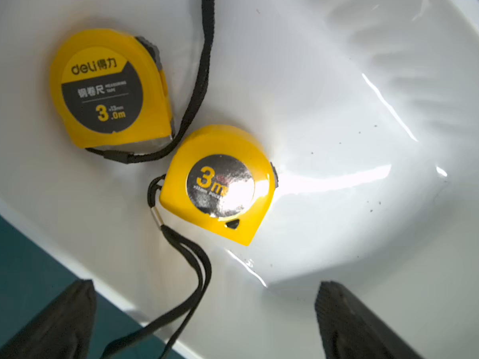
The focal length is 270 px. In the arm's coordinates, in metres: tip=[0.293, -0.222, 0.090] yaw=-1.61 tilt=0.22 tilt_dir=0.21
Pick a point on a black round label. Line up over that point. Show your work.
Black round label: pixel (220, 179)
Spot straight below the gripper: (212, 220)
Offset right in the image ≈ 0.004 m
Offset up in the image ≈ 0.022 m
Image right, in the arm's axes = (cos(yaw), sin(yaw)) = (cos(-1.61), sin(-1.61)) = (-0.039, -0.999)
Image up, in the arm's axes = (-sin(yaw), cos(yaw)) = (0.999, -0.039)
Move = offset right × image right + offset up × image up = 0.004 × (-0.039, -0.999) + 0.022 × (0.999, -0.039) = (0.022, -0.005) m
Goal = tip + move = (0.293, -0.222) + (0.022, -0.005) = (0.315, -0.227) m
Distance to move = √(0.022² + (-0.005)²) = 0.023 m
Lined up to begin with (within 0.02 m)? 0.023 ≥ 0.02, so no
